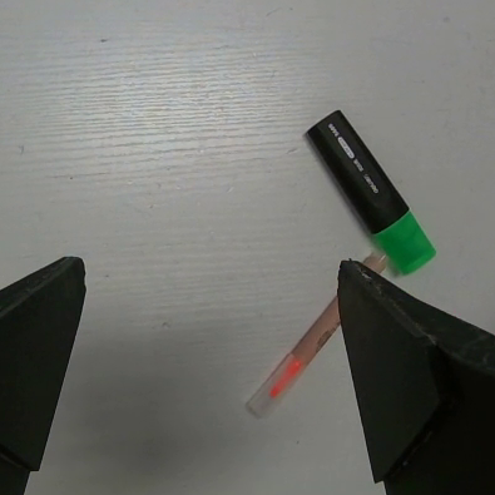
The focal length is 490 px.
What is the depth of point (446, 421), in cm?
7.4
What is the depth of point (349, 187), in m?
0.29
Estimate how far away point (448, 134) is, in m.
0.31
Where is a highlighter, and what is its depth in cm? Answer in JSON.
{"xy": [392, 226], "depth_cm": 28.6}
